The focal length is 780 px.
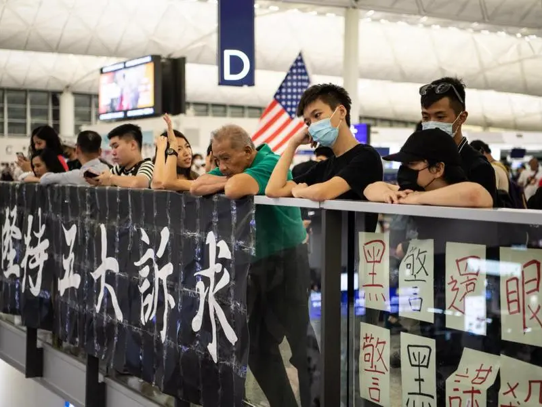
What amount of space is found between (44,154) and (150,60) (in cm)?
944

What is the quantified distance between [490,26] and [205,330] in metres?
23.0

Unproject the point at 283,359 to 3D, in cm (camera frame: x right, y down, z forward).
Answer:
(6, 77, 388)

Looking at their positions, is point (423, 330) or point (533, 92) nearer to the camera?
point (423, 330)

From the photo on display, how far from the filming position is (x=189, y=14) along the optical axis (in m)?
26.8

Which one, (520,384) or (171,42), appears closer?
(520,384)

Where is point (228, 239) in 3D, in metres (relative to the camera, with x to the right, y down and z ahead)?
(-0.23, 0.19, 4.22)

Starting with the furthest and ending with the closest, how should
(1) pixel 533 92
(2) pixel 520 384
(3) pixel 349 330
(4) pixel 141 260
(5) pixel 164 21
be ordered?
1. (1) pixel 533 92
2. (5) pixel 164 21
3. (4) pixel 141 260
4. (3) pixel 349 330
5. (2) pixel 520 384

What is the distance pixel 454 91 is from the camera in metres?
4.00

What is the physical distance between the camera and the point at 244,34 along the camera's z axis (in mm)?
11909

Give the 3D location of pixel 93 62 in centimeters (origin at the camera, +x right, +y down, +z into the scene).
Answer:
(-870, -688, 3815)

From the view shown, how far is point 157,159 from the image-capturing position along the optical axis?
528cm

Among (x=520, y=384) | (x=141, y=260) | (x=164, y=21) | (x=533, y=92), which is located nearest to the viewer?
(x=520, y=384)

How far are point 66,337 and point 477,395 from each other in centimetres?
431

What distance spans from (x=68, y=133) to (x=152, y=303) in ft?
121

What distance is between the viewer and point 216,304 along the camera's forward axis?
4.34 m

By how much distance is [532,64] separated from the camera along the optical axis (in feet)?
107

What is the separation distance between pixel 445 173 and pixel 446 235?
41 centimetres

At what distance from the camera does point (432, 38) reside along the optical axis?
30.5m

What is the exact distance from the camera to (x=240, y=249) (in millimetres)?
4107

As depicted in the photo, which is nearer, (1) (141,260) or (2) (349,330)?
(2) (349,330)

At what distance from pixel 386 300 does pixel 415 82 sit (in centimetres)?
3062

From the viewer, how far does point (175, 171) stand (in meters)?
4.99
